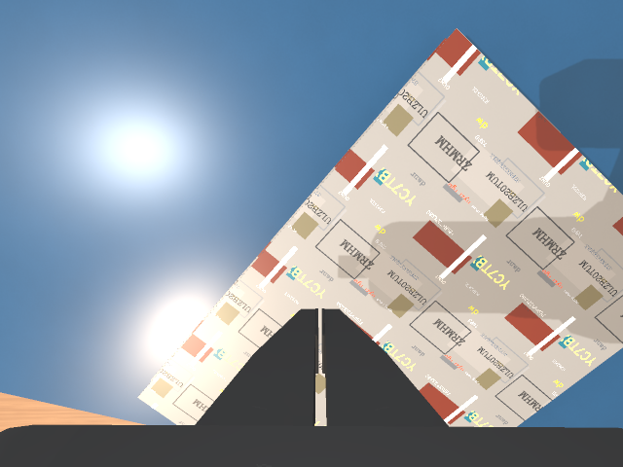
Query: Can you tell how far the spot at x=163, y=33 is from the camera? Measure in centimeters.
Result: 16.6
Query: distance from camera to the book located at x=437, y=257? Measure in centimeters.
Result: 17.1
Query: What is the depth value of the spot at x=26, y=123? Measure in centimeters.
Result: 18.1
